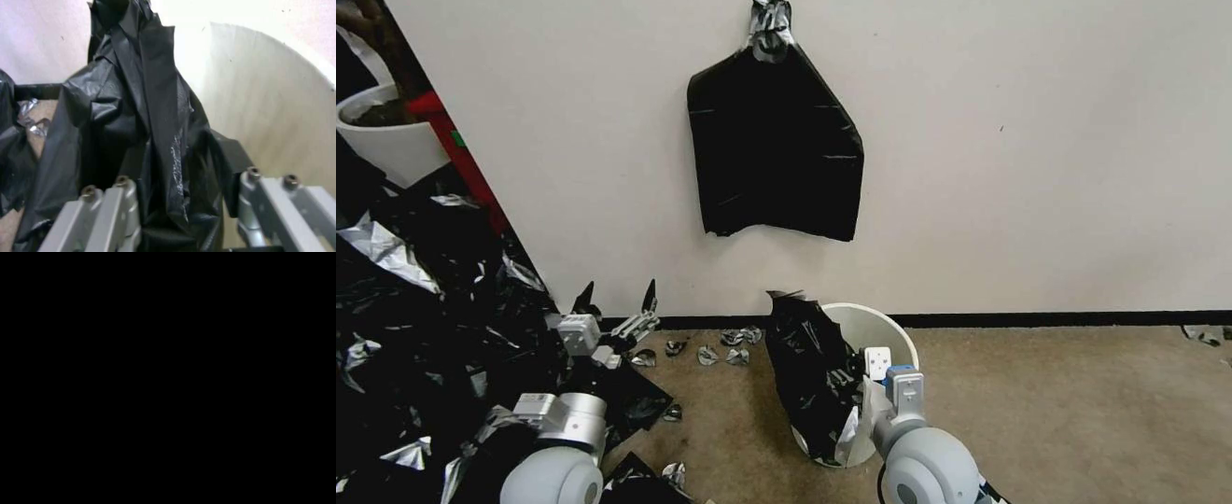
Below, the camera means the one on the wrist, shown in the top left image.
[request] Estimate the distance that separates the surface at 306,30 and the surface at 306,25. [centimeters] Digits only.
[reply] 1.0
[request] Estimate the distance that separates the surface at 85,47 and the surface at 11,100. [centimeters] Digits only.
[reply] 32.6
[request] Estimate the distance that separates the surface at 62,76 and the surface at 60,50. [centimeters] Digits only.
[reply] 8.2
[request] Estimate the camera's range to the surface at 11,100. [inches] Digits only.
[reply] 22.3
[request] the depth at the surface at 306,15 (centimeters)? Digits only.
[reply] 36.9
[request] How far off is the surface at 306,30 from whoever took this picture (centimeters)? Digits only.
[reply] 38.9
